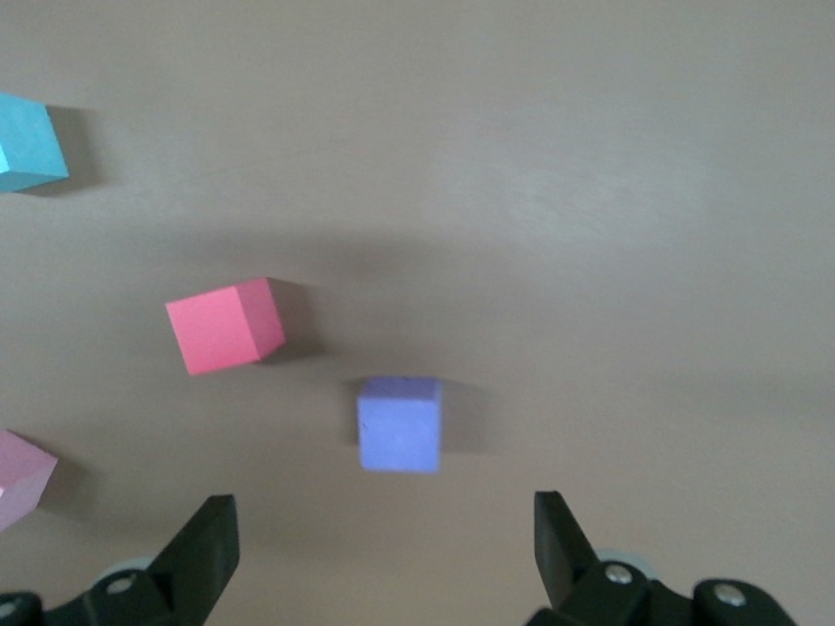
In a pixel editor, which arrow, left or right, would you hold to drag a marker placed on the red block located at (227, 326) over to the light-blue cube located at (398, 410)?
[A] left [B] right
Answer: B
Suppose the frame were flipped horizontally; would the red block located at (227, 326) then be leftward of the light-blue cube located at (398, 410)?
[A] no [B] yes
Answer: A
